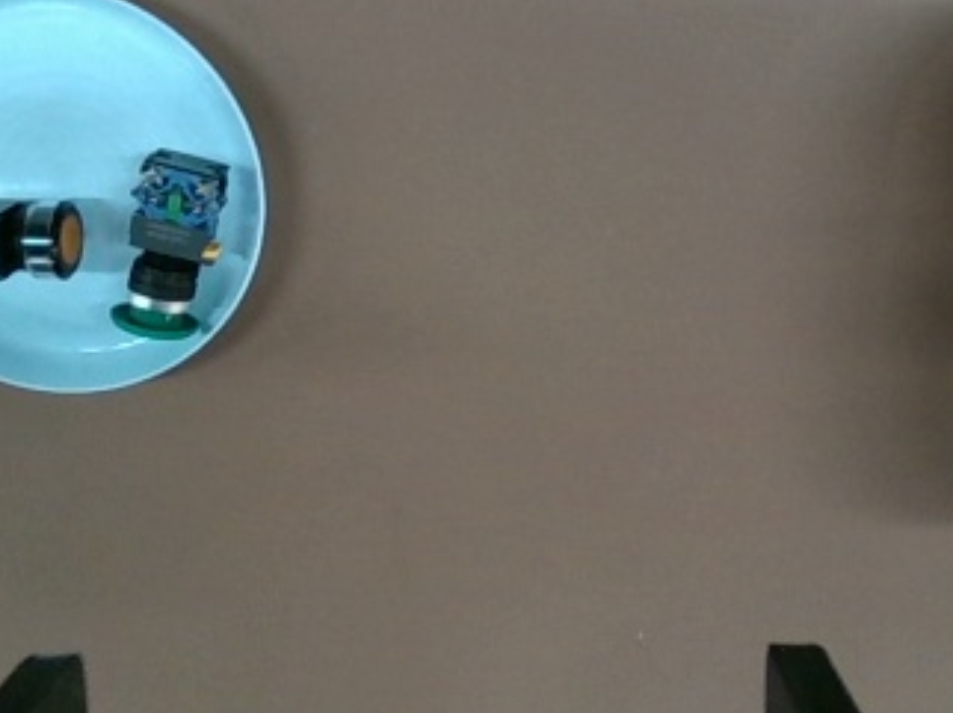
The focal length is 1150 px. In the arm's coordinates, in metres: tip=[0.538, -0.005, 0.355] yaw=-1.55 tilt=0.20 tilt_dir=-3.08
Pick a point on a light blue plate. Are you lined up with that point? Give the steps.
Light blue plate: at (28, 90)
Where the gripper would land: (475, 145)
Error right in the picture ≈ -0.196 m
Error up in the picture ≈ 0.029 m
Picture right, in the arm's axes = (cos(yaw), sin(yaw)) = (cos(-1.55), sin(-1.55)) = (0.021, -1.000)
Picture up, in the arm's axes = (-sin(yaw), cos(yaw)) = (1.000, 0.021)
Move = error right × picture right + error up × picture up = -0.196 × (0.021, -1.000) + 0.029 × (1.000, 0.021) = (0.025, 0.197) m
New position = tip + move = (0.538, -0.005) + (0.025, 0.197) = (0.563, 0.192) m
Distance to move = √(0.025² + 0.197²) = 0.199 m
Lined up (within 0.02 m)? 0.199 ≥ 0.02, so no
